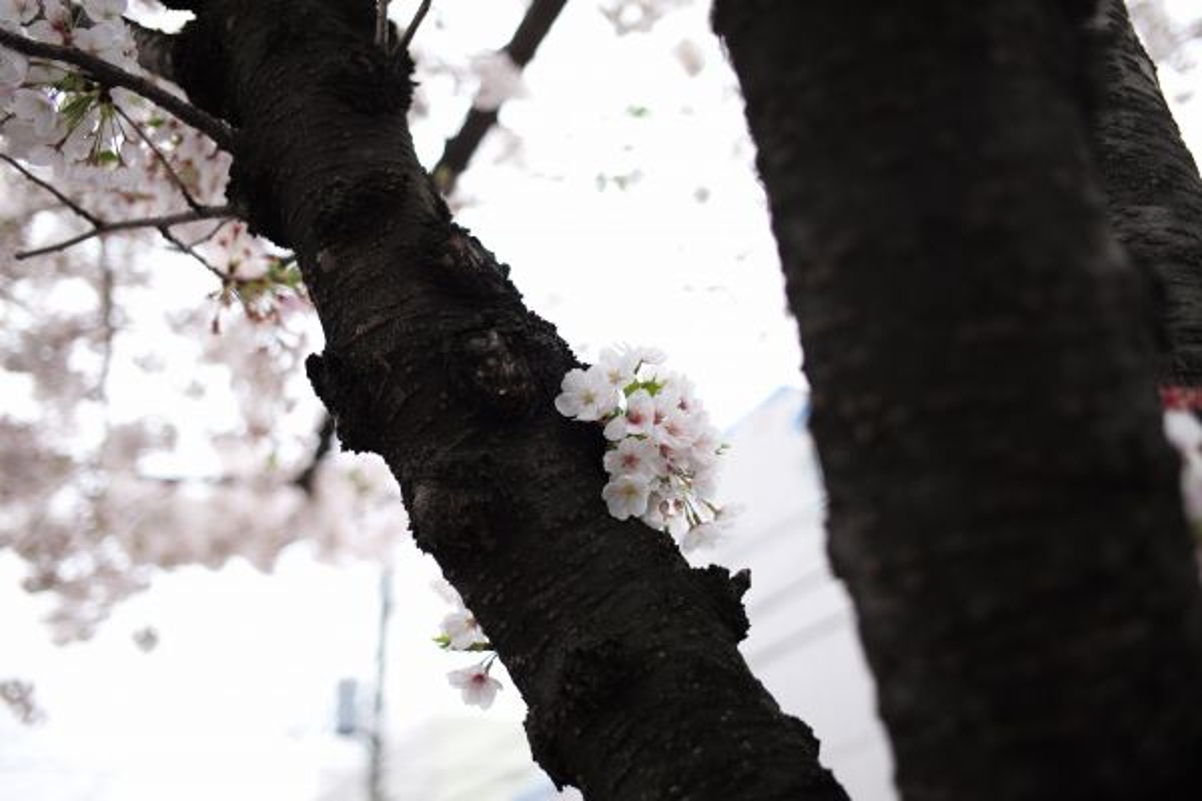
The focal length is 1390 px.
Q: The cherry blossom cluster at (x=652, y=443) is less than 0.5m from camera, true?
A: no
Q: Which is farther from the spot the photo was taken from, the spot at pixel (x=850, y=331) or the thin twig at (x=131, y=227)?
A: the thin twig at (x=131, y=227)
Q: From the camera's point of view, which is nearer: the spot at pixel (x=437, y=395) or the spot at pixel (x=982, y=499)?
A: the spot at pixel (x=982, y=499)
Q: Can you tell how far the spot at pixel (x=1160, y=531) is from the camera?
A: 0.485m
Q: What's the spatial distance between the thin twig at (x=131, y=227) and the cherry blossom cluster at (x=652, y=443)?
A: 0.418m
